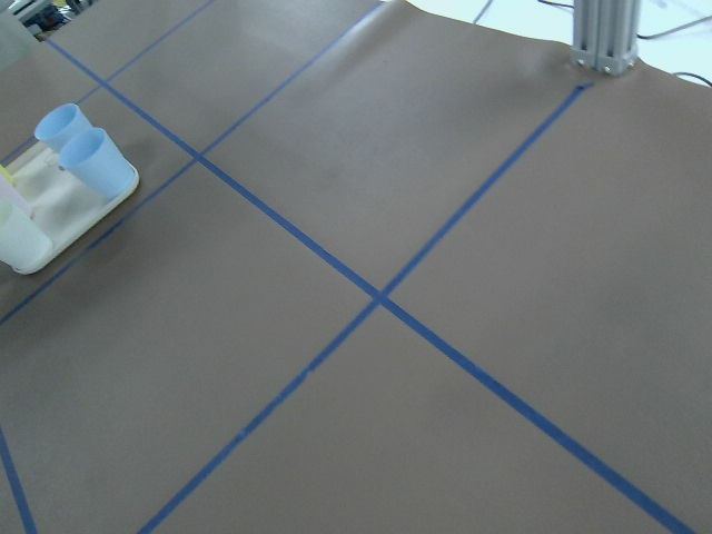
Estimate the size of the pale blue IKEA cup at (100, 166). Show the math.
Real size ~ 10.3 cm
Opposite edges: (72, 138), (125, 191)
Size in pixels = sqrt((125 - 72)**2 + (191 - 138)**2) = 75 px
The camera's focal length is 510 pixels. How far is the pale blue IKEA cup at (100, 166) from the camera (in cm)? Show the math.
Depth = focal length * real size / size in pixels = 510 * 10.3 / 75 = 70.0 cm
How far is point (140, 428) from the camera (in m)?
0.522
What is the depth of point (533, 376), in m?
0.430
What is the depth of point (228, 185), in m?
0.702
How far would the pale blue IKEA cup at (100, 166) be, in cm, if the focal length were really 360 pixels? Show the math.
Depth = focal length * real size / size in pixels = 360 * 10.3 / 75 = 49.4 cm
